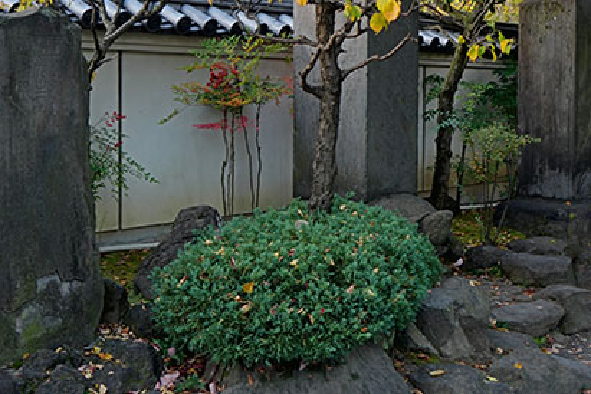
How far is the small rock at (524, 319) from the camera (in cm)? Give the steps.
Edges: (495, 321), (563, 315)
Physical size ~ 41.5 cm
Apparent size = sqrt((563 - 495)**2 + (321 - 315)**2) = 68 px
Focal length ~ 920 px
Depth = focal length * physical size / apparent size = 920 * 41.5 / 68 = 561.5 cm
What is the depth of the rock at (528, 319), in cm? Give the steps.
Edges: (495, 321), (563, 315)
Physical size ~ 41.5 cm
Apparent size = sqrt((563 - 495)**2 + (321 - 315)**2) = 68 px
Depth = focal length * physical size / apparent size = 920 * 41.5 / 68 = 561.5 cm
